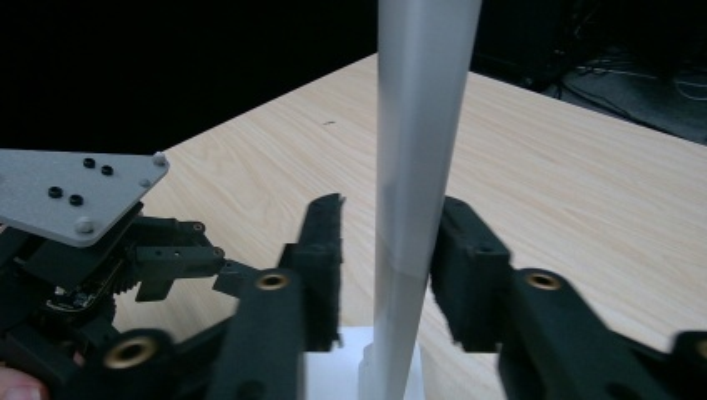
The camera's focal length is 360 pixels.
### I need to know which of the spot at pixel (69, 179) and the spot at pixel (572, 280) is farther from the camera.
The spot at pixel (572, 280)

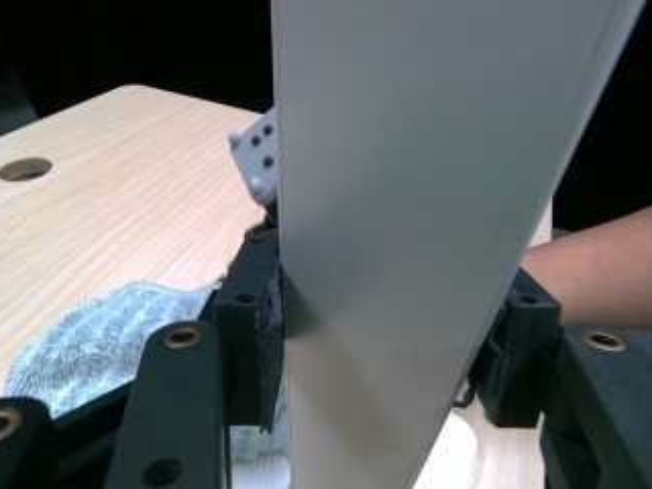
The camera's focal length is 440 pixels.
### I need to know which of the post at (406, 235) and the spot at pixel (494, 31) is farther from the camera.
The post at (406, 235)

